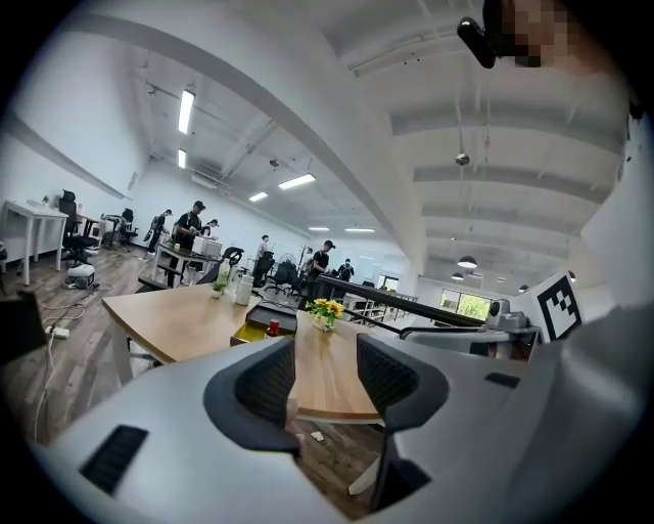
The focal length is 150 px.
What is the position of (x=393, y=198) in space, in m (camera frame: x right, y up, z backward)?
(1.179, 1.139, -2.488)

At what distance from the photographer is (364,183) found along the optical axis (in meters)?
1.729

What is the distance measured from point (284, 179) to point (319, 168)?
1.422 meters

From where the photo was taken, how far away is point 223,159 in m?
3.526

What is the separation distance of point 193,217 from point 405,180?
4.261 meters

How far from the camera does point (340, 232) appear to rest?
238.71 inches

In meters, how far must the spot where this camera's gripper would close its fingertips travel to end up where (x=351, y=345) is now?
0.693

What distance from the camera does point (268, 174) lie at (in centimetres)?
425.5

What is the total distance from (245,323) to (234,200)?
5.846 meters

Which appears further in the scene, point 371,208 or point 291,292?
point 291,292

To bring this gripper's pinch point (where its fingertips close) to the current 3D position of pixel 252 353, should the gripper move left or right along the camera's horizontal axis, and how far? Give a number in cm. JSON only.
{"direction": "left", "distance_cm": 4.8}

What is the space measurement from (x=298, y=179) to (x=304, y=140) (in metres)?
2.087

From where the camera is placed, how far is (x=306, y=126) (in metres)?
1.018

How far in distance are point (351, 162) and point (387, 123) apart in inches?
57.25

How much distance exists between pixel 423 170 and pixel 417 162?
0.367 metres

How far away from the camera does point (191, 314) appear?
47.3 centimetres

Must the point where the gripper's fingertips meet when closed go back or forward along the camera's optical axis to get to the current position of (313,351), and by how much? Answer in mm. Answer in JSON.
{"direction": "forward", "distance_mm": 444}

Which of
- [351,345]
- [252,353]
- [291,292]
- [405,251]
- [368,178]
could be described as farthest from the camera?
[291,292]

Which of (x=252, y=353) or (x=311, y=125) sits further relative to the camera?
(x=311, y=125)

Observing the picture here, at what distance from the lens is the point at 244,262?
16.926 ft

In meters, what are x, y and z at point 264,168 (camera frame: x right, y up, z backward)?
(-1.874, 2.794, -3.980)

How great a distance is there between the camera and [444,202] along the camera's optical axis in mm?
3505

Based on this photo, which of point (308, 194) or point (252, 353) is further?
point (308, 194)

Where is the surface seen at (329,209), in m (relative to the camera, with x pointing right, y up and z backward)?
(0.087, 2.020, -5.679)

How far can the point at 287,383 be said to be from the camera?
84 mm

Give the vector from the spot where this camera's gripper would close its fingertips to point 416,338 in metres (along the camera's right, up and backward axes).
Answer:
(0.075, -0.018, -0.014)

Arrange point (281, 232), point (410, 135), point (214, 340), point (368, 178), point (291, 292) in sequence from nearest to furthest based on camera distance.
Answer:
1. point (214, 340)
2. point (368, 178)
3. point (410, 135)
4. point (291, 292)
5. point (281, 232)
